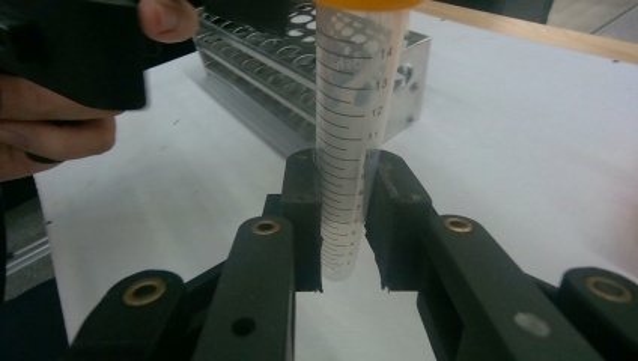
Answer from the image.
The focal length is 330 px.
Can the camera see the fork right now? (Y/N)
N
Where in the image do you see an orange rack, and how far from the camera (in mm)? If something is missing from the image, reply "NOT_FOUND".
NOT_FOUND
